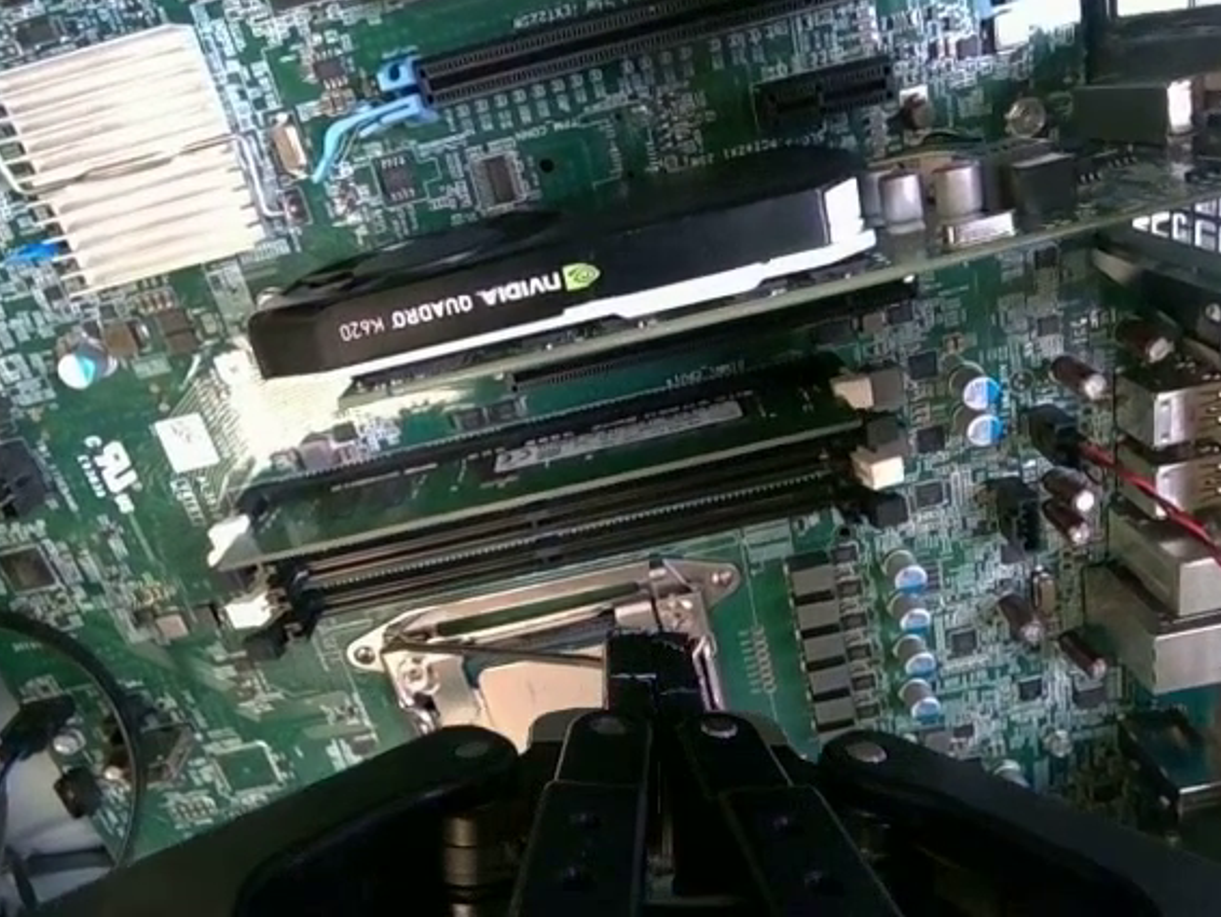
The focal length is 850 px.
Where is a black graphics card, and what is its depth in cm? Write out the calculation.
Position in the image: (702, 236)
Endpoints: (254, 347), (857, 197)
Apparent span = √((857 - 254)² + (347 - 197)²) = 621 px
Actual span ≈ 8.7 cm
Depth = focal length · actual span / apparent span = 850 · 8.7 / 621 = 11.9 cm
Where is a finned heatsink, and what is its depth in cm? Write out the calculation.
Position in the image: (113, 134)
Endpoints: (85, 50), (150, 276)
Apparent span = √((150 - 85)² + (276 - 50)²) = 235 px
Actual span ≈ 4.3 cm
Depth = focal length · actual span / apparent span = 850 · 4.3 / 235 = 15.6 cm
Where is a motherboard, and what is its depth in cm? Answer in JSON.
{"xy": [313, 484], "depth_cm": 19.9}
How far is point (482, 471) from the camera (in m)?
0.183
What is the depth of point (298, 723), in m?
0.230
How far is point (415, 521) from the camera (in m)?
0.172
